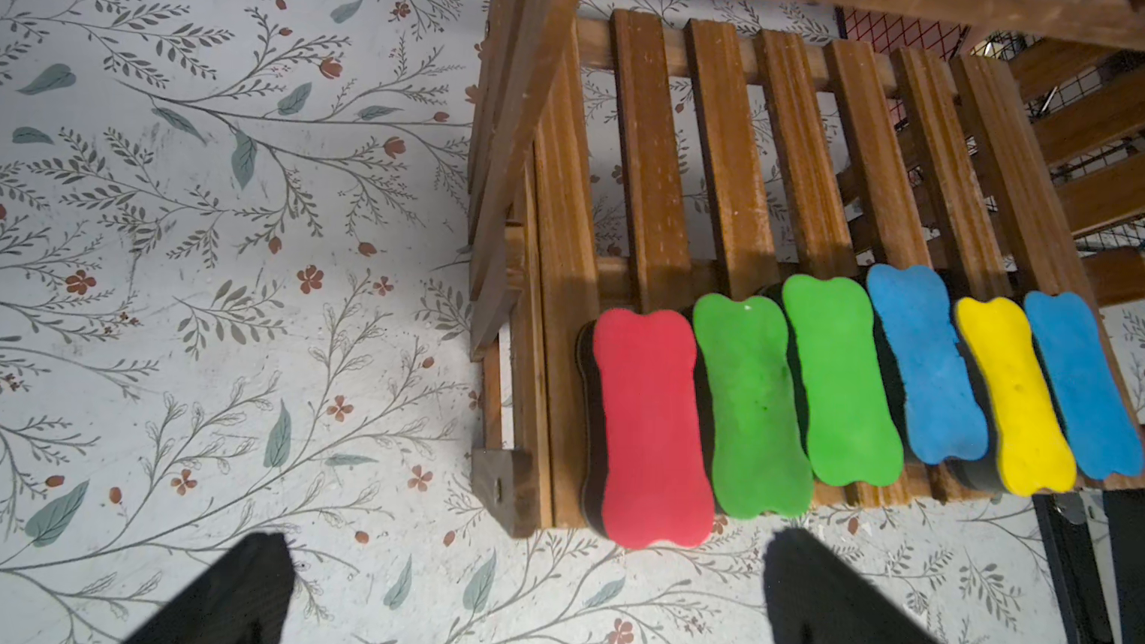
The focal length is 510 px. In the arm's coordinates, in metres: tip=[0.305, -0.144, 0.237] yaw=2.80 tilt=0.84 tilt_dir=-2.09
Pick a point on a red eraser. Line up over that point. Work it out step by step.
Red eraser: pixel (658, 503)
Spot straight below the gripper: (450, 496)
Error right in the image ≈ 0.050 m
Error up in the image ≈ 0.005 m
Image right, in the arm's axes = (cos(yaw), sin(yaw)) = (cos(2.80), sin(2.80)) = (-0.942, 0.335)
Image up, in the arm's axes = (-sin(yaw), cos(yaw)) = (-0.335, -0.942)
Move = error right × image right + error up × image up = 0.050 × (-0.942, 0.335) + 0.005 × (-0.335, -0.942) = (-0.049, 0.012) m
New position = tip + move = (0.305, -0.144) + (-0.049, 0.012) = (0.256, -0.132) m
Length of the move = √((-0.049)² + 0.012²) = 0.050 m
Already lined up (within 0.02 m)? 0.050 ≥ 0.02, so no
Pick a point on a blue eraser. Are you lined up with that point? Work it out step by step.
Blue eraser: pixel (908, 293)
Spot straight below the gripper: (450, 496)
Error right in the image ≈ 0.163 m
Error up in the image ≈ 0.073 m
Image right, in the arm's axes = (cos(yaw), sin(yaw)) = (cos(2.80), sin(2.80)) = (-0.942, 0.335)
Image up, in the arm's axes = (-sin(yaw), cos(yaw)) = (-0.335, -0.942)
Move = error right × image right + error up × image up = 0.163 × (-0.942, 0.335) + 0.073 × (-0.335, -0.942) = (-0.178, -0.014) m
New position = tip + move = (0.305, -0.144) + (-0.178, -0.014) = (0.127, -0.158) m
Length of the move = √((-0.178)² + (-0.014)²) = 0.179 m
Lined up (within 0.02 m)? 0.179 ≥ 0.02, so no
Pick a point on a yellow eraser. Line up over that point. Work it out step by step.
Yellow eraser: pixel (1033, 452)
Spot straight below the gripper: (450, 496)
Error right in the image ≈ 0.199 m
Error up in the image ≈ 0.018 m
Image right, in the arm's axes = (cos(yaw), sin(yaw)) = (cos(2.80), sin(2.80)) = (-0.942, 0.335)
Image up, in the arm's axes = (-sin(yaw), cos(yaw)) = (-0.335, -0.942)
Move = error right × image right + error up × image up = 0.199 × (-0.942, 0.335) + 0.018 × (-0.335, -0.942) = (-0.193, 0.050) m
New position = tip + move = (0.305, -0.144) + (-0.193, 0.050) = (0.112, -0.094) m
Length of the move = √((-0.193)² + 0.050²) = 0.199 m
Already lined up (within 0.02 m)? 0.199 ≥ 0.02, so no
